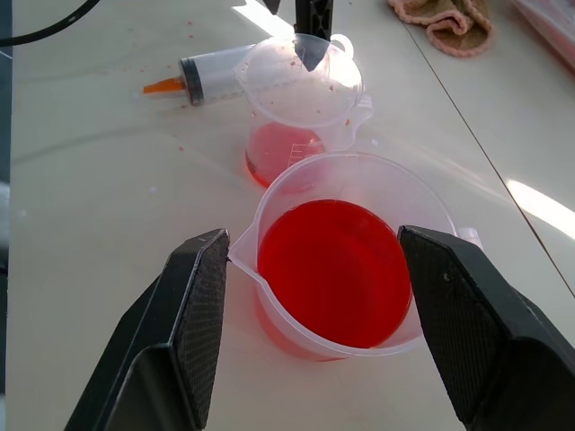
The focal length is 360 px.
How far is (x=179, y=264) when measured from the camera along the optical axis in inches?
2.84

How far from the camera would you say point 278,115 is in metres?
0.216

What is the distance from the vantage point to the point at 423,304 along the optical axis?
8.6 cm

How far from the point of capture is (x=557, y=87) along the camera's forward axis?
1.246 ft

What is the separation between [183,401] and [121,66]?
319 millimetres

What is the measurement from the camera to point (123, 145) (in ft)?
0.901

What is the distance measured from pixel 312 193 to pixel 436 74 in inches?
10.29

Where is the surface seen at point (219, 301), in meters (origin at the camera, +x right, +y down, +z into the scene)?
(-0.016, 0.022, 0.089)

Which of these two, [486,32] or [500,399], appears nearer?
[500,399]

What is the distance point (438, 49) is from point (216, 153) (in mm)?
278

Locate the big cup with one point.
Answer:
(346, 261)

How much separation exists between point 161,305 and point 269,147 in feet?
0.625

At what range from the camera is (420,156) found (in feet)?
1.035

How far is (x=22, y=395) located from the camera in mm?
197

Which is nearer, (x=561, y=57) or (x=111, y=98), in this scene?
(x=111, y=98)

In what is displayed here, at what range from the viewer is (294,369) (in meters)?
0.212

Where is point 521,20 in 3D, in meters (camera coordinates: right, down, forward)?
(0.286, -0.232, 0.423)
